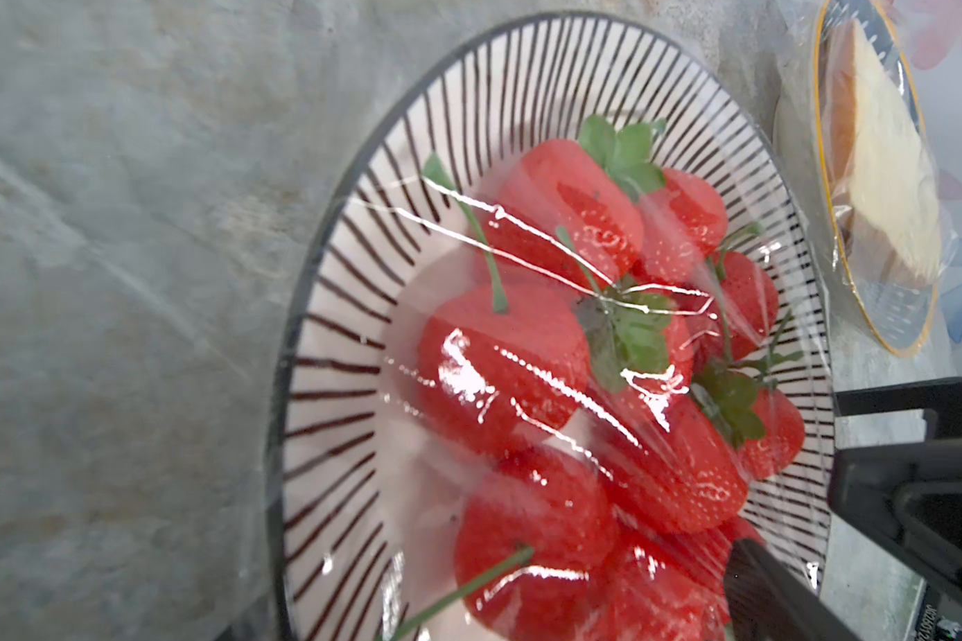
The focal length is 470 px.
The approach-axis offset between the TCP and the plastic wrap at pixel x=556, y=376 is 1.5 centimetres.
Depth aside, aligning with the plastic wrap at pixel x=556, y=376 needs a move of 0.3 centimetres to the right and 3.1 centimetres up.
